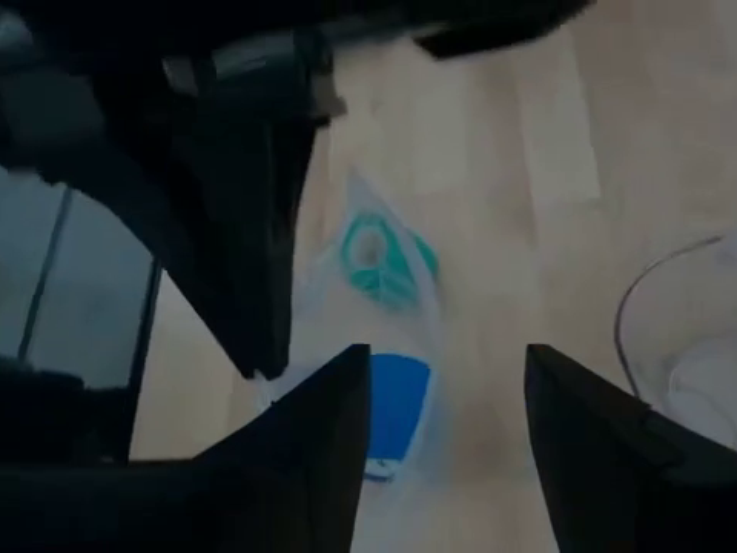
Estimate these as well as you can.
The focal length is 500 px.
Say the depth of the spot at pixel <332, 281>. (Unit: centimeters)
39.2 cm
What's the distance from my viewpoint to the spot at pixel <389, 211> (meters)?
0.387 m
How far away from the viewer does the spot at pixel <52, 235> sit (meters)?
2.320 m
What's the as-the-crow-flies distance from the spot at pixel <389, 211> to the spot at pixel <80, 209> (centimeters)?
231.2 cm
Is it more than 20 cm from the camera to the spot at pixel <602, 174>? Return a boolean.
true
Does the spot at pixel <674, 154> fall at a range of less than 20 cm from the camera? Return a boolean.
false
